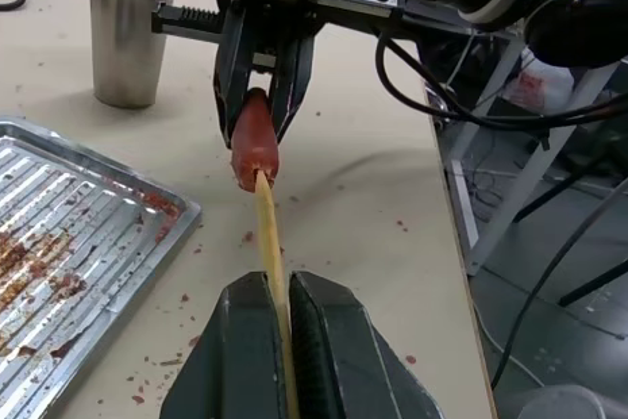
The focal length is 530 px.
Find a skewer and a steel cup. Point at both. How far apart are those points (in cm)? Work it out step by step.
Skewer: pixel (269, 235), depth ≈ 13.9 cm
Steel cup: pixel (127, 35), depth ≈ 35.8 cm
Offset across the image ≈ 16.8 cm
Depth offset = 35.8 − 13.9 = 21.9 cm
Straight-line distance = √(offset across the image² + depth offset²) = √(16.8² + 21.9²) = 27.6 cm
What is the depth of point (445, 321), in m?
0.268
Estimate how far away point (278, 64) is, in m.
0.229
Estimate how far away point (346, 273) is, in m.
0.280
